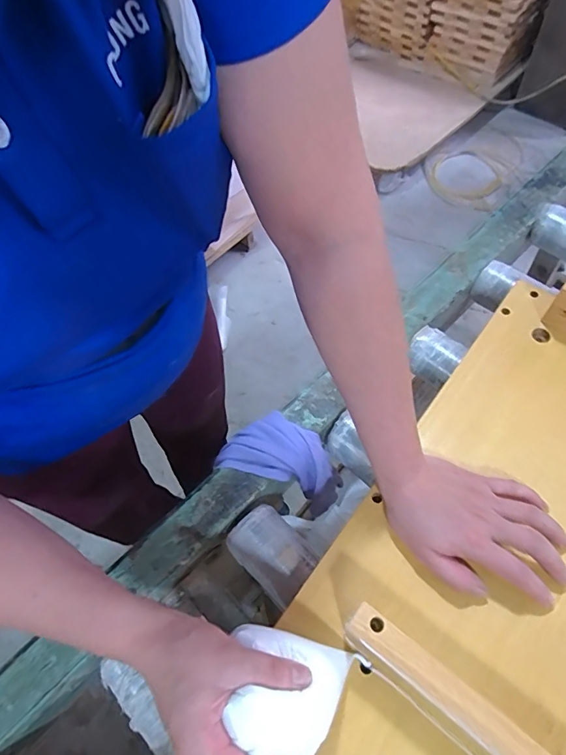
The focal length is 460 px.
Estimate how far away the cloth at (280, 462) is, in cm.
52.6
